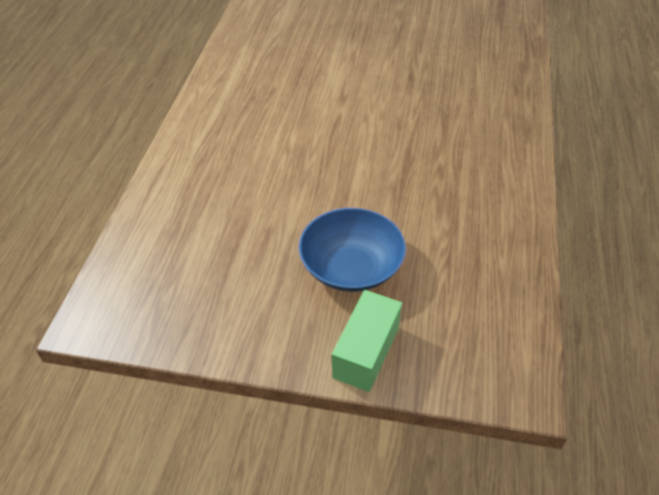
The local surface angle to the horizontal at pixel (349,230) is 45°.
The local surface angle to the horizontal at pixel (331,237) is 42°.
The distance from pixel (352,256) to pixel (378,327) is 0.161 m.
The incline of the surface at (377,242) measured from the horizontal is 40°.
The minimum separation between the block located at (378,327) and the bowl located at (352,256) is 0.012 m.
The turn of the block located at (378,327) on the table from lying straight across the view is 66°.
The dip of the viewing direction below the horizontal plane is 48°.
